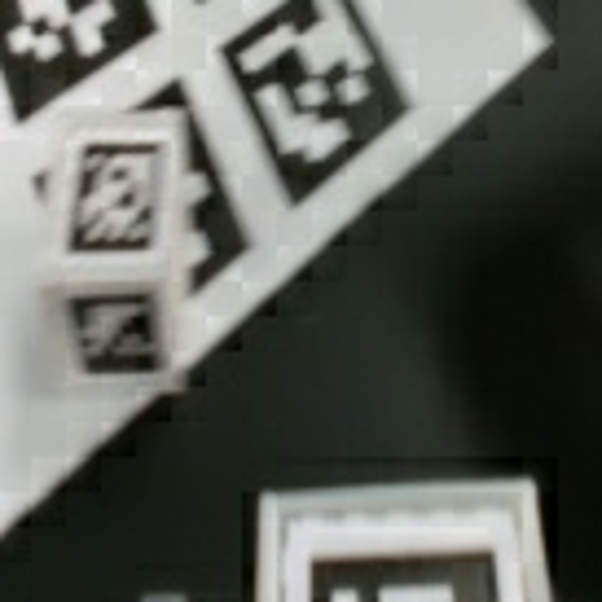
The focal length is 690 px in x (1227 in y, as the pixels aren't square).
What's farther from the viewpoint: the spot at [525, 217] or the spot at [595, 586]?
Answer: The spot at [525, 217]
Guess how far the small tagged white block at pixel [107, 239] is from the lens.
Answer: 170 millimeters
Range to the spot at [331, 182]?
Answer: 215 millimeters
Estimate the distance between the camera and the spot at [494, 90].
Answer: 228 millimeters
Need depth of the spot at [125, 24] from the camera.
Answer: 237 millimeters
